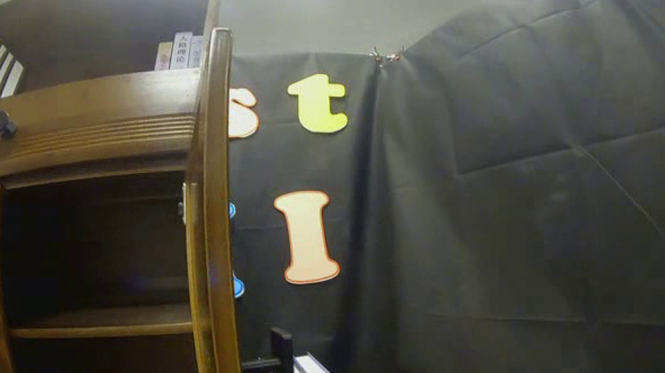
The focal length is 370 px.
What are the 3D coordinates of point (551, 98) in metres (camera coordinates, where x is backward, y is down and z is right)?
(-0.654, -0.246, 0.457)

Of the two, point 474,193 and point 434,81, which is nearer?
point 474,193

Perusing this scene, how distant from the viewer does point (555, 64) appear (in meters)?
0.652

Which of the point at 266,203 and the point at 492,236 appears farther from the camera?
the point at 266,203

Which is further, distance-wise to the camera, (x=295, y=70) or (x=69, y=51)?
(x=295, y=70)

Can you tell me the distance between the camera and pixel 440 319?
76.8 centimetres

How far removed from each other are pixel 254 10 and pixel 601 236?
159.4cm

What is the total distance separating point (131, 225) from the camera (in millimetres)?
686

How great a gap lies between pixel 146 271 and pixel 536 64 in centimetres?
100.5

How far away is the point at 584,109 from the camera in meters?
0.578

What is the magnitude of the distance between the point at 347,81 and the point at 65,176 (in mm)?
1166

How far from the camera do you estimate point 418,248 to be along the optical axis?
3.006 feet

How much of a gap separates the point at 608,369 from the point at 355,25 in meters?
1.654

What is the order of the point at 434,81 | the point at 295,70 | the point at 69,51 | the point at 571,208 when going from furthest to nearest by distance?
the point at 295,70
the point at 434,81
the point at 69,51
the point at 571,208

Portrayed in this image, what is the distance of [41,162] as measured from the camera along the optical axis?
0.357 metres

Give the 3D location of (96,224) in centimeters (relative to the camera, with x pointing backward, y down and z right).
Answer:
(-66.5, 6.1, -51.0)

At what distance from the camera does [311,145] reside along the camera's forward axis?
1.258 m

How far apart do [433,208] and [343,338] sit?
1.867ft

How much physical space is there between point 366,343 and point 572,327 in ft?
2.336

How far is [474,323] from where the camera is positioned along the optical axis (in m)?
0.685

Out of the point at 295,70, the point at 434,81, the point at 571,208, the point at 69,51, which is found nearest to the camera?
the point at 571,208

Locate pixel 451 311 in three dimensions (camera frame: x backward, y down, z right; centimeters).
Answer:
(-74.9, 31.1, 28.0)

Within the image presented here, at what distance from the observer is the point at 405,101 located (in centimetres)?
116.0
